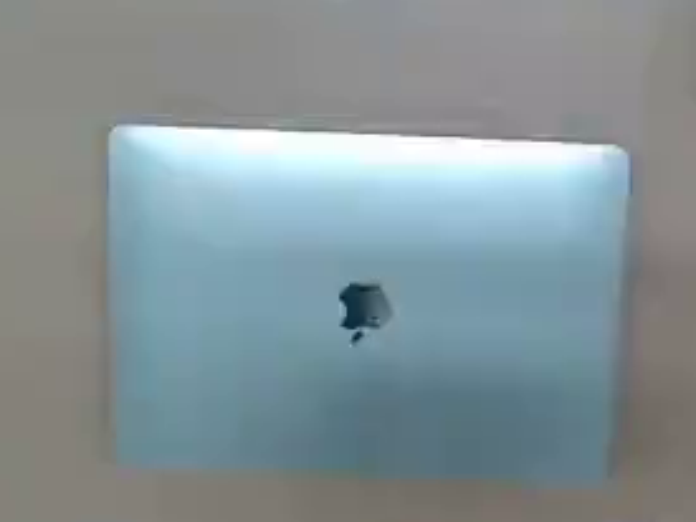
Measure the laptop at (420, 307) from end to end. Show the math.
Physical size ≈ 31.0 cm
Endpoints: (109, 295), (622, 315)
Size in pixels = √((622 − 109)² + (315 − 295)²) = 513 px
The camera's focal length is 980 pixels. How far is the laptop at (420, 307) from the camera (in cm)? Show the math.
Depth = focal length × physical size ÷ size in pixels = 980 × 31.0 ÷ 513 = 59.2 cm
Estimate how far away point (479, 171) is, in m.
0.572
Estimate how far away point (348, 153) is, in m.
0.571
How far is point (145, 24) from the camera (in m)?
0.567
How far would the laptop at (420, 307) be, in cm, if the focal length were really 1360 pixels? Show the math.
Depth = focal length × physical size ÷ size in pixels = 1360 × 31.0 ÷ 513 = 82.2 cm
